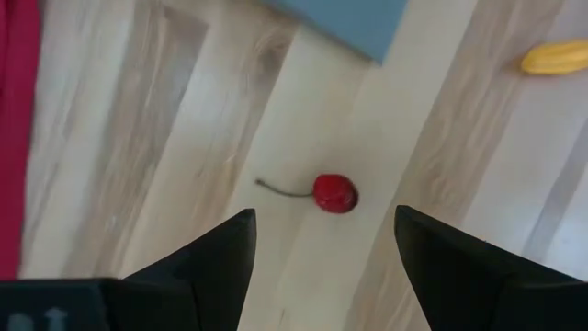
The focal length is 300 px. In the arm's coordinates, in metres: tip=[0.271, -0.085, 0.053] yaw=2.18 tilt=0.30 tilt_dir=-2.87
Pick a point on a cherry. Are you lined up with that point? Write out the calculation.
Cherry: at (334, 192)
Going straight down, the gripper lands at: (303, 194)
Gap right in the image ≈ 0.014 m
Gap up in the image ≈ 0.003 m
Image right, in the arm's axes = (cos(yaw), sin(yaw)) = (cos(2.18), sin(2.18)) = (-0.572, 0.820)
Image up, in the arm's axes = (-sin(yaw), cos(yaw)) = (-0.820, -0.572)
Move = gap right × image right + gap up × image up = 0.014 × (-0.572, 0.820) + 0.003 × (-0.820, -0.572) = (-0.010, 0.010) m
Target = tip + move = (0.271, -0.085) + (-0.010, 0.010) = (0.261, -0.075) m
Length of the move = √((-0.010)² + 0.010²) = 0.014 m
Lined up (within 0.02 m)? 0.014 < 0.02, so yes
